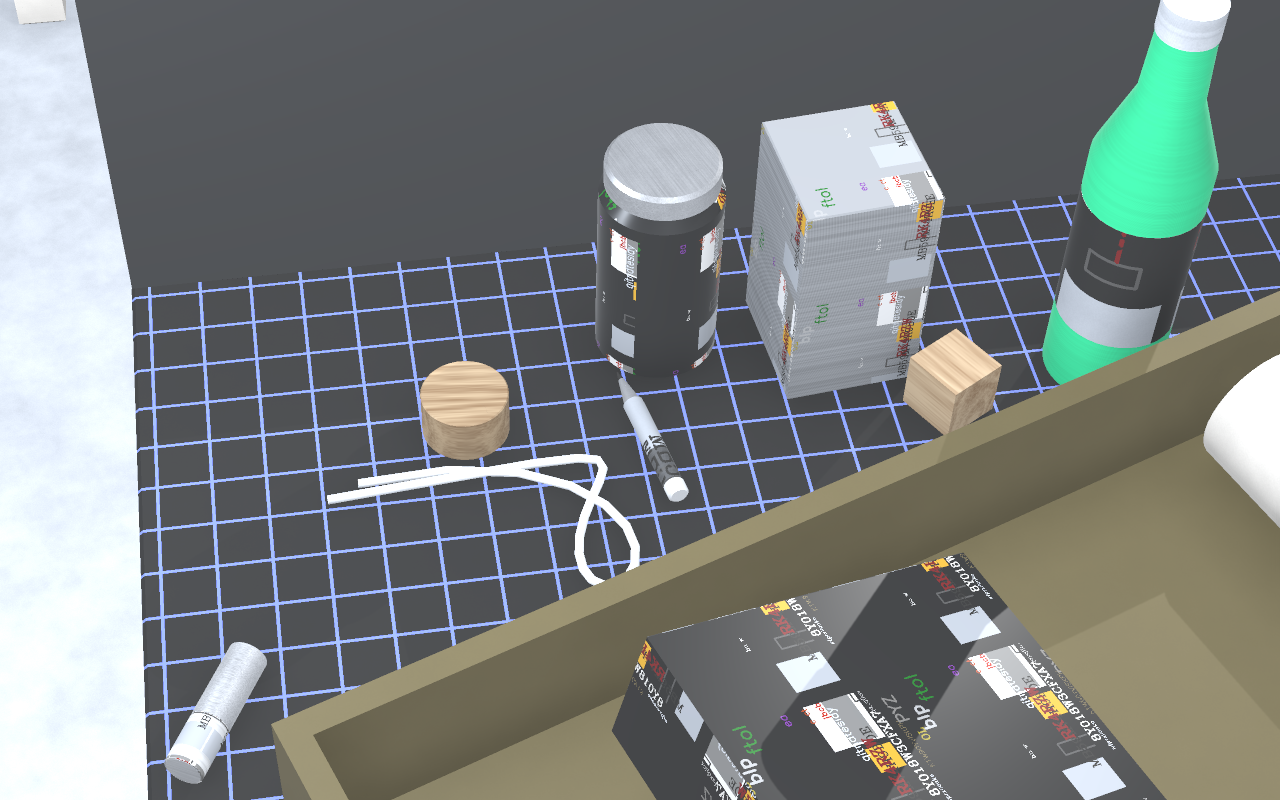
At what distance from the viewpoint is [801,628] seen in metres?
0.928

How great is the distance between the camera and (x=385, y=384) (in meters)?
1.128

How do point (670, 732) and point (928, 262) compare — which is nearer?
point (670, 732)

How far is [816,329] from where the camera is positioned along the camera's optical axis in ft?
3.589

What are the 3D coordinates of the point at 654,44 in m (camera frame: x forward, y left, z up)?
(1.227, -0.008, 0.195)

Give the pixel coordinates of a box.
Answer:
(841,247)

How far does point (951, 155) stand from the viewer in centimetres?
132.9

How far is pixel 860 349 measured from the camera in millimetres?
1114

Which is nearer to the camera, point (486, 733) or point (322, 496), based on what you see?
point (486, 733)

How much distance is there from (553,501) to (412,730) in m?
0.179

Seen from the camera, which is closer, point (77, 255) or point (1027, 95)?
point (1027, 95)

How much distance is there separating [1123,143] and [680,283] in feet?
0.715

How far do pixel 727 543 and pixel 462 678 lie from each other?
0.131 m

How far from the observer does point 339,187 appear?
1.265 metres

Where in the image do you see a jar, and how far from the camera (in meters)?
(659,249), 1.061 meters

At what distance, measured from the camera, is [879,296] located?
1.088m

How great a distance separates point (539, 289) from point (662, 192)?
15.1cm

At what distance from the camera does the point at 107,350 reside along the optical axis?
2113mm

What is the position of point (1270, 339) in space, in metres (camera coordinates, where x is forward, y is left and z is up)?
(1.085, -0.306, 0.029)
